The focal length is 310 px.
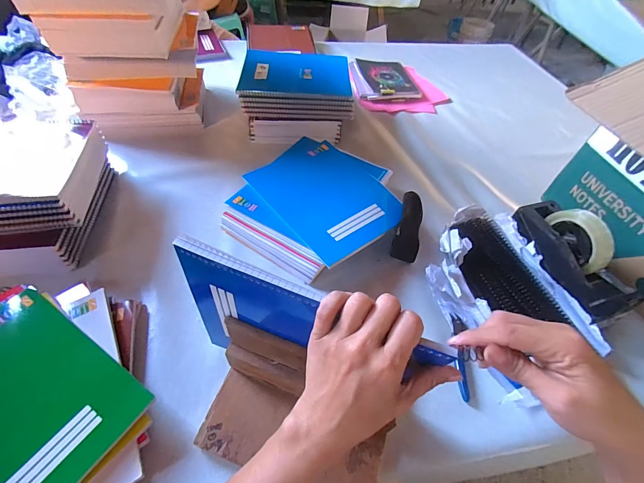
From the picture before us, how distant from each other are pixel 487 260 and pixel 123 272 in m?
0.593

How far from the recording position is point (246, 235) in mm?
527

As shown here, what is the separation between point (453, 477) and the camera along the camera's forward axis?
0.370 m

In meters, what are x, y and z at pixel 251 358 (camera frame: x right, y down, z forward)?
(-0.083, 0.138, 0.366)

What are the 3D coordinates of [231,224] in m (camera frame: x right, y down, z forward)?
(-0.157, -0.029, 0.539)

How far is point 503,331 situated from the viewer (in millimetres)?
226

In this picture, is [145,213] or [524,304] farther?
[145,213]

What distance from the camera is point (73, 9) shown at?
569mm

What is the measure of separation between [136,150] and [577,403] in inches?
32.39

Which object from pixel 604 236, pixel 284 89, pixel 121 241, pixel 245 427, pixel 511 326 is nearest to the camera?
pixel 511 326

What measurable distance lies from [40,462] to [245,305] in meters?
0.249

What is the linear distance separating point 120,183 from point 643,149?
0.828m

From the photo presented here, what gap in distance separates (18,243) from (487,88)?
3.786 ft

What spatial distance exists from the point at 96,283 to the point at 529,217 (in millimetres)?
686

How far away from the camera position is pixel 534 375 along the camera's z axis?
217 millimetres

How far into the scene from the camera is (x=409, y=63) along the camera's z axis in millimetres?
1018

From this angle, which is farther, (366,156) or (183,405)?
(366,156)

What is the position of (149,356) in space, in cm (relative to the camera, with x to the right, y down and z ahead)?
(-23.2, 15.5, 41.9)

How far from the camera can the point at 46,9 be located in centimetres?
54.2

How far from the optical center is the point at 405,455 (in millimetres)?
367

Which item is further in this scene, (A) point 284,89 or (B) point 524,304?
(A) point 284,89

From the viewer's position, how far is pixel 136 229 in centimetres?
55.6

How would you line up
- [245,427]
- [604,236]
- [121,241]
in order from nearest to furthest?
[245,427] < [604,236] < [121,241]
